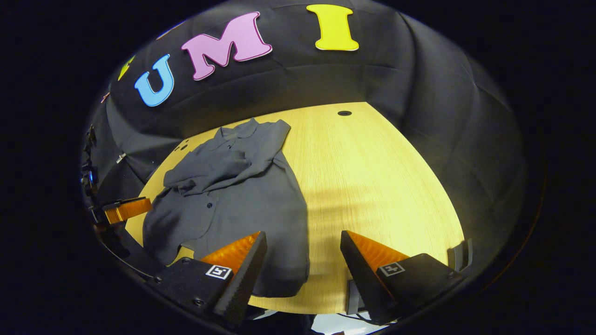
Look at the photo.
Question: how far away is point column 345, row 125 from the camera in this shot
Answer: It's roughly 41.9 cm from the lens.

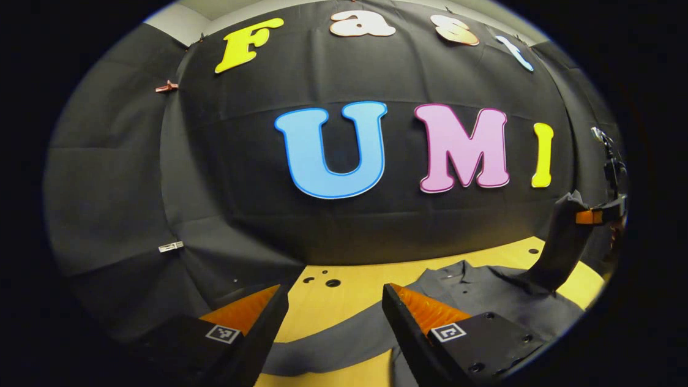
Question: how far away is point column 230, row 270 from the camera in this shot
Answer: It's roughly 61.0 cm from the lens.

